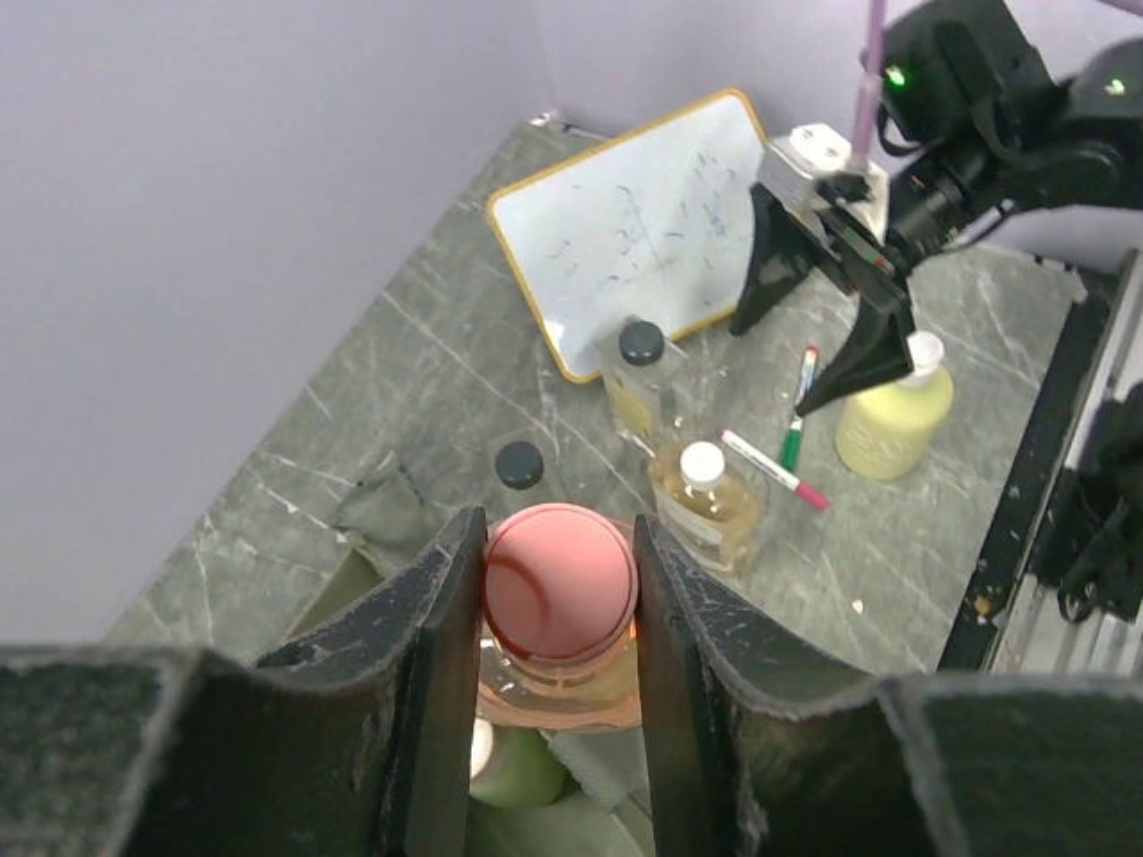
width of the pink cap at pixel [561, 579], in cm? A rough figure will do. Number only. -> 3
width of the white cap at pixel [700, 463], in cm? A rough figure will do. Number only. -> 3
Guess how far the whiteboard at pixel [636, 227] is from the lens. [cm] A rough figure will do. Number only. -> 72
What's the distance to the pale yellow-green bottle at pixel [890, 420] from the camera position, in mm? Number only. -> 555
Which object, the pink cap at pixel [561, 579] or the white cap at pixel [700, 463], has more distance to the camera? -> white cap
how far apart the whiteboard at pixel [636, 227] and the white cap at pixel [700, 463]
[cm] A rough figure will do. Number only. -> 33
